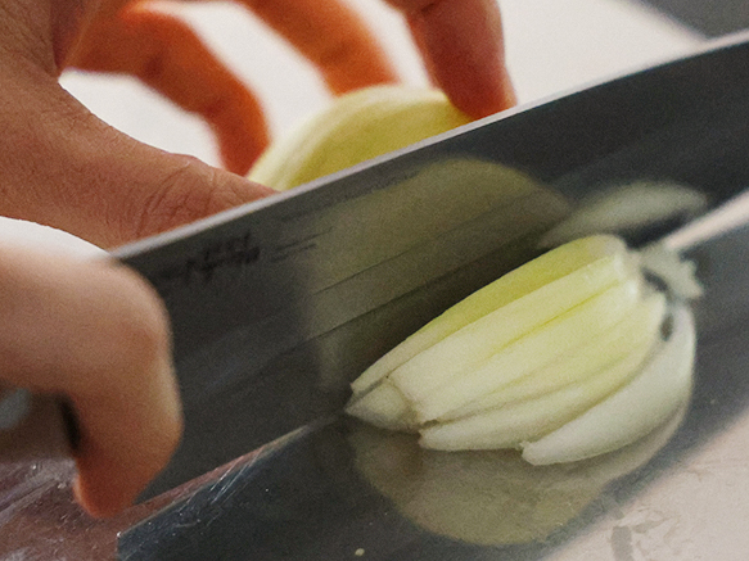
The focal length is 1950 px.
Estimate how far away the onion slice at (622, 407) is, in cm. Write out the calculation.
Endpoints: (529, 463), (690, 310)
True size: about 3.5 cm
Size in the image = sqrt((690 - 529)^2 + (463 - 310)^2) = 222 px
Depth = focal length * true size / size in the image = 1950 * 3.5 / 222 = 30.7 cm
